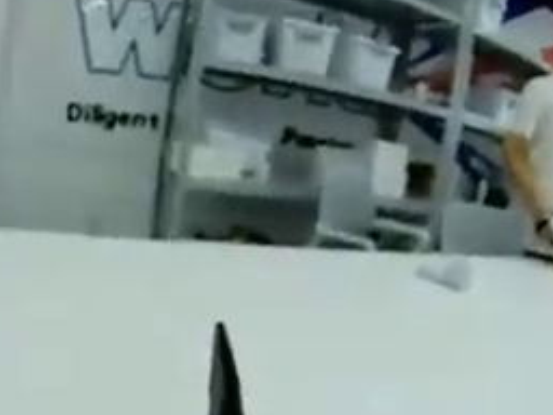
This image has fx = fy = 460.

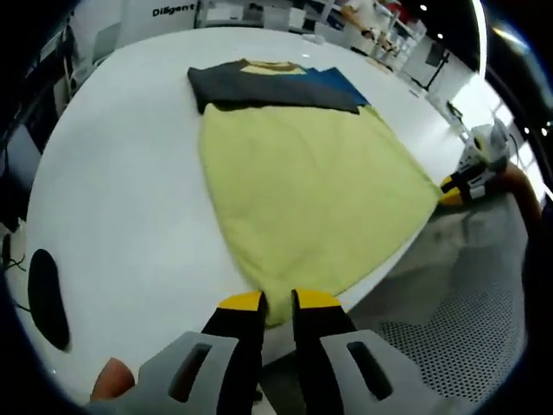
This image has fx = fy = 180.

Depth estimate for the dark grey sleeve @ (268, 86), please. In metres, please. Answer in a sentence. The distance from the camera to the dark grey sleeve @ (268, 86) is 0.25 m.
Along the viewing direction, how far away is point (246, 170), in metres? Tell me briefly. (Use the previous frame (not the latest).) The depth at point (246, 170) is 2.38 m.
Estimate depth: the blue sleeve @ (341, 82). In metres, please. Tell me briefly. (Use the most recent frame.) The blue sleeve @ (341, 82) is at a depth of 0.34 m.
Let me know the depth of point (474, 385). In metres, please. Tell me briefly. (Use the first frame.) The camera is separated from point (474, 385) by 0.58 m.
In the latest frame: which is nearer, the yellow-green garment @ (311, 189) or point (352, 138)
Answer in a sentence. Looking at the yellow-green garment @ (311, 189) and point (352, 138), what sits nearer the lens is the yellow-green garment @ (311, 189).
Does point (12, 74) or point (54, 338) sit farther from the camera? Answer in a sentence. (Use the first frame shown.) Between point (54, 338) and point (12, 74), the one that lies farther from the camera is point (12, 74).
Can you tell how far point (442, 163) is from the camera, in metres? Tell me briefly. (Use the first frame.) The distance from the camera to point (442, 163) is 2.50 m.
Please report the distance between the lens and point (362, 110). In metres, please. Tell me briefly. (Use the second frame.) The depth at point (362, 110) is 0.31 m.
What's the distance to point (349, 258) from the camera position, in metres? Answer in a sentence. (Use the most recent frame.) Seen from the camera, point (349, 258) lies at a depth of 0.15 m.
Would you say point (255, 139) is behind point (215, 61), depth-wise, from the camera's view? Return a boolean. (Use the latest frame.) False
